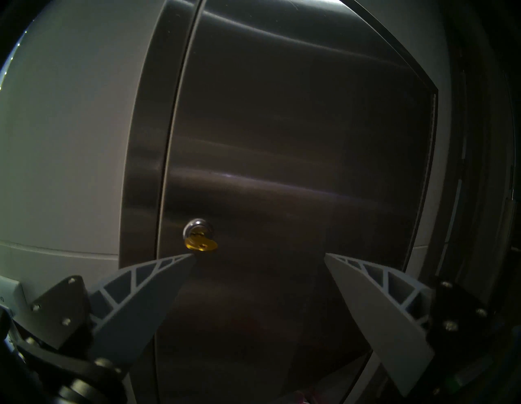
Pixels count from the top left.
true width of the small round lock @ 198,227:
22 millimeters
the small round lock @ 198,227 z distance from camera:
145 millimeters
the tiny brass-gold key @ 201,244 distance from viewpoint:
139 millimeters
